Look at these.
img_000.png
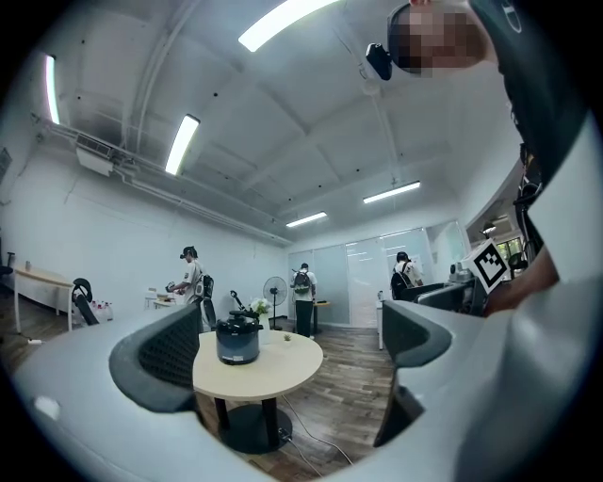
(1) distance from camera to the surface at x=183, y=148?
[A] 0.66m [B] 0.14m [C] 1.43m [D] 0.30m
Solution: [C] 1.43m
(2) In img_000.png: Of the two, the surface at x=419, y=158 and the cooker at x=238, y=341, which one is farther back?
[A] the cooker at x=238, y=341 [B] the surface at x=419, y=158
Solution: [B] the surface at x=419, y=158
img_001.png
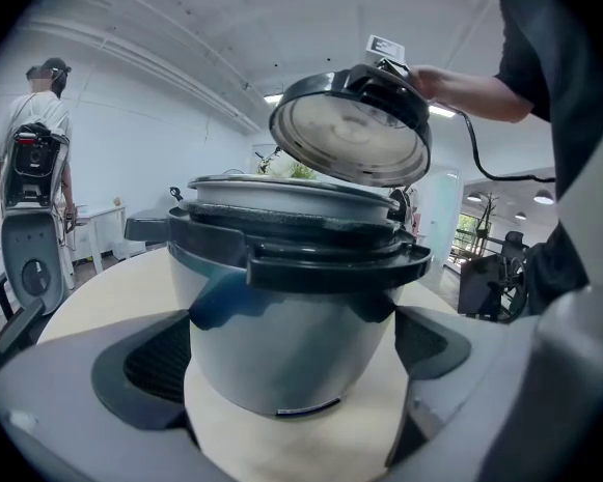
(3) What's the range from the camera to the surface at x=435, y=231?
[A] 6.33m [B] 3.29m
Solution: [B] 3.29m
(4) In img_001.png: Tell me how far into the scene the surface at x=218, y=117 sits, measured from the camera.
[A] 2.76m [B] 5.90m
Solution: [A] 2.76m
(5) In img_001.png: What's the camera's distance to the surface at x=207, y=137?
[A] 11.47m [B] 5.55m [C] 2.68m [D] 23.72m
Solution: [C] 2.68m
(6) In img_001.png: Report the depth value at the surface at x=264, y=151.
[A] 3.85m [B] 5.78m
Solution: [A] 3.85m
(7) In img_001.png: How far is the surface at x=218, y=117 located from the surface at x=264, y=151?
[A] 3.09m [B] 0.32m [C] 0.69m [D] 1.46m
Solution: [D] 1.46m
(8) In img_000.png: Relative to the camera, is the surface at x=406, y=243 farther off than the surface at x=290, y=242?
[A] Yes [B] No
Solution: [B] No
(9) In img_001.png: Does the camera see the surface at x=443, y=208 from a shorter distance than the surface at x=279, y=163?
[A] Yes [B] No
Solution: [B] No
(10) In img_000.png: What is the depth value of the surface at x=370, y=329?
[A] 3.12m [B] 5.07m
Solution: [A] 3.12m
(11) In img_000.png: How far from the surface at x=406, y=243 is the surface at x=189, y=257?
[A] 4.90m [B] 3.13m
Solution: [A] 4.90m
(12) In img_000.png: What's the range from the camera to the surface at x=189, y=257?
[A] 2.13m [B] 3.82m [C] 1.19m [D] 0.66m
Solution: [A] 2.13m
